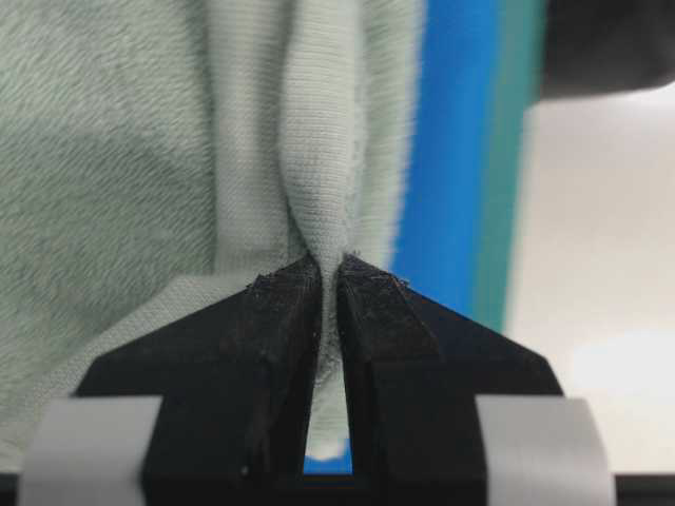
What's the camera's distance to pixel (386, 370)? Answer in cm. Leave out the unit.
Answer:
8
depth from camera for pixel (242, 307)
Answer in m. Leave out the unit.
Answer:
0.11
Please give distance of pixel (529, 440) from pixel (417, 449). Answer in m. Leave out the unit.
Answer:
0.01
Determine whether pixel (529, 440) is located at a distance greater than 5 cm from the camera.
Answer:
yep
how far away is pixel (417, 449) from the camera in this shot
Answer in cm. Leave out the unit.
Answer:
7
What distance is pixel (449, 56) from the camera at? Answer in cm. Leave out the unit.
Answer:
17
